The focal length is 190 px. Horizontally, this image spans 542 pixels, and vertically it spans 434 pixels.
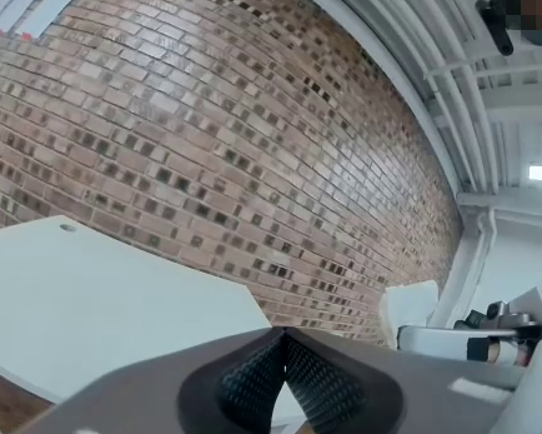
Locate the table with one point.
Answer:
[70,302]

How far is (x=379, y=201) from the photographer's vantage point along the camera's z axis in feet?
3.702

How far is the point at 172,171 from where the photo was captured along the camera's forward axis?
66.2 cm

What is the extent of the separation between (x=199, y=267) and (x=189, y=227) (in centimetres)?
17.0

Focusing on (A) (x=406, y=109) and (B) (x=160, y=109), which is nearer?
(B) (x=160, y=109)

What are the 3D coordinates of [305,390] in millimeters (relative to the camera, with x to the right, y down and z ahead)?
(17, 91, 74)

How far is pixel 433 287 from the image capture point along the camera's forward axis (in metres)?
0.129

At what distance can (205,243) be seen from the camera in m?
0.735

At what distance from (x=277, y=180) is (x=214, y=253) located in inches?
16.36

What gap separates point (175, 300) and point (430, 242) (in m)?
2.201

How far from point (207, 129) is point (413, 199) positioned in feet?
5.148

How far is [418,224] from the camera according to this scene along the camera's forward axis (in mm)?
1407

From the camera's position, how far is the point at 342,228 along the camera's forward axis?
3.335 ft

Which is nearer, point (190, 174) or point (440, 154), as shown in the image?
point (190, 174)

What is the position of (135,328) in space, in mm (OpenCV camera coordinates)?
(-259, 203, 278)

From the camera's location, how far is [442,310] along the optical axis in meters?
1.999

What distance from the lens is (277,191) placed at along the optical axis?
33.00 inches

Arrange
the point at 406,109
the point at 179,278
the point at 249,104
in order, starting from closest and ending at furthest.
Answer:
the point at 179,278, the point at 249,104, the point at 406,109
